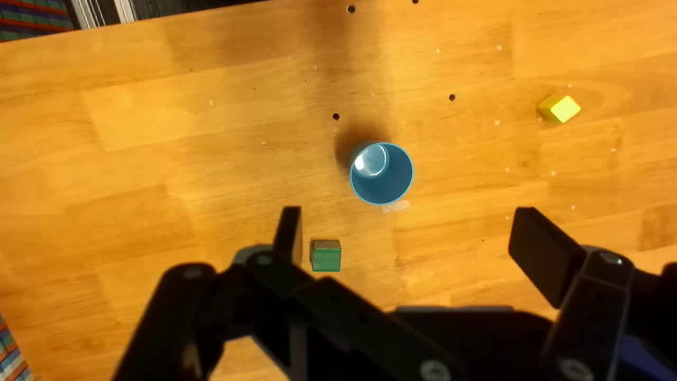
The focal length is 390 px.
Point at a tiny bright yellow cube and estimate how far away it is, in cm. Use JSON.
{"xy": [561, 109], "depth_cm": 55.7}
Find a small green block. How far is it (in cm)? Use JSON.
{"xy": [326, 259], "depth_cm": 60.2}
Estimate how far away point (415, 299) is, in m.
0.659
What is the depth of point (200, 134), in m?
0.554
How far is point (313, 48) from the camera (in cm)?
53.7
